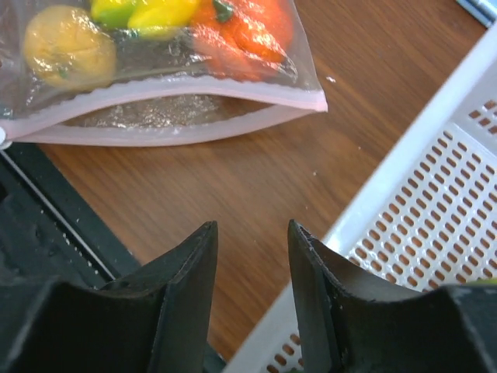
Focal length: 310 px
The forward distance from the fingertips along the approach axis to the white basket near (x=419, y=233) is 5.6 centimeters.
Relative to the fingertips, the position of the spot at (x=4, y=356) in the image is lower.
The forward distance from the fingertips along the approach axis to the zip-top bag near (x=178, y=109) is 12.4 centimeters.
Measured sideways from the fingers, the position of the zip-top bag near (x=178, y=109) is 5.9 centimeters left.
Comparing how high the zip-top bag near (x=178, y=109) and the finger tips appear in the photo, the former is higher.
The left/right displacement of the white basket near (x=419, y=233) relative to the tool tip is 14.2 centimeters right.
